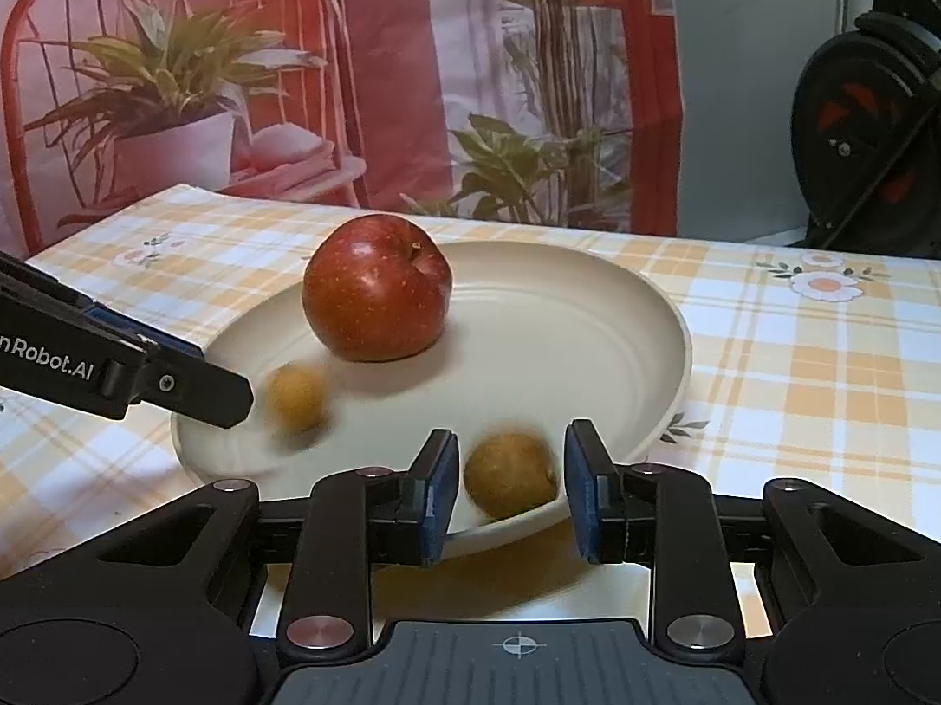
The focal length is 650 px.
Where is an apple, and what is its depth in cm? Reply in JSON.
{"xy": [375, 289], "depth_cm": 24.7}
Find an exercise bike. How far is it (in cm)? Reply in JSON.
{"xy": [895, 176], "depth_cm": 104.8}
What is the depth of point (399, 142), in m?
0.79
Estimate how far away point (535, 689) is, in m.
0.05
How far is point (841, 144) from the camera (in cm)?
115.7
